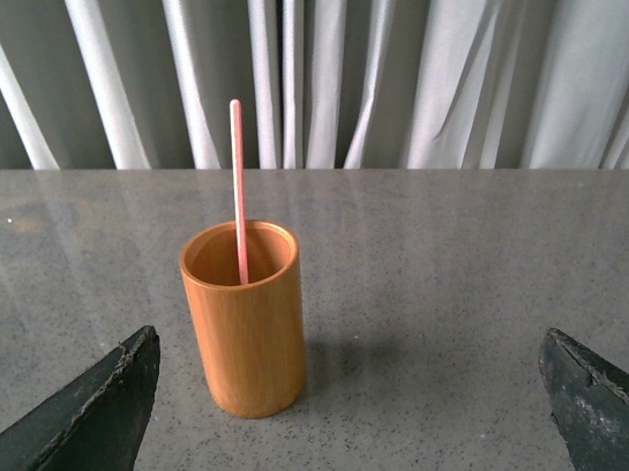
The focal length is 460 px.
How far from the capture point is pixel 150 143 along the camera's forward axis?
0.706m

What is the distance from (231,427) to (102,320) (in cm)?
18.4

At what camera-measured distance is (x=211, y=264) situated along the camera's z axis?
340 mm

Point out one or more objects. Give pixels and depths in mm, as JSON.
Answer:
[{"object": "pale curtain", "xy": [427, 59], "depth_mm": 620}]

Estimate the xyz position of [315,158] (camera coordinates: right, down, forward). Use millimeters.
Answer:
(2, -116, 699)

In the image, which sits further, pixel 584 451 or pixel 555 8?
pixel 555 8

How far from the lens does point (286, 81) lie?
0.630 meters

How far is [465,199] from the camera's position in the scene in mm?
627

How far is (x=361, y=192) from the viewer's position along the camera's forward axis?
0.646 meters

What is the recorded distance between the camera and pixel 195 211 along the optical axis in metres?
0.609

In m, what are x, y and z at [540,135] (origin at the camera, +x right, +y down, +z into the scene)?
(0.334, -0.148, 0.677)

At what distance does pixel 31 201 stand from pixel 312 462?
0.549 m

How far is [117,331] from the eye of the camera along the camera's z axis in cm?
42.9

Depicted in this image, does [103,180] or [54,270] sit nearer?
[54,270]

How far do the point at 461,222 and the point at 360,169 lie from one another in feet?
0.626

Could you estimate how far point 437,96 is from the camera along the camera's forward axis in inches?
24.77

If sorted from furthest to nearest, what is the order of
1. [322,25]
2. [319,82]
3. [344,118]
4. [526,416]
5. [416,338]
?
[344,118], [319,82], [322,25], [416,338], [526,416]

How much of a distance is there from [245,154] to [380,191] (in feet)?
0.753
